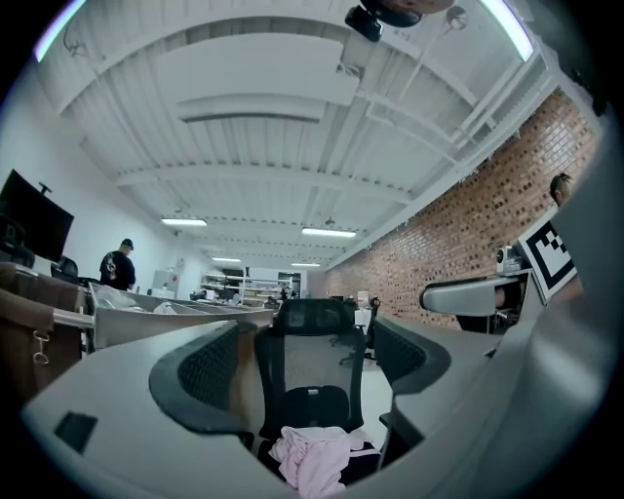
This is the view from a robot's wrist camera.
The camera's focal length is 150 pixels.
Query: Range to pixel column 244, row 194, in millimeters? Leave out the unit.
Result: 2558
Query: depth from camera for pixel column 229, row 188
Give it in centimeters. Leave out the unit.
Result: 236.9
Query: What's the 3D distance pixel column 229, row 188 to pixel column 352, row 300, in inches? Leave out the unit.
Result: 155.1
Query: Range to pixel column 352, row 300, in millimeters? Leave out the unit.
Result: 3833
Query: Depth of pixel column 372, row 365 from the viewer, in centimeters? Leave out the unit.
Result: 191.2
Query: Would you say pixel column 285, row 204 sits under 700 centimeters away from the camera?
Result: yep
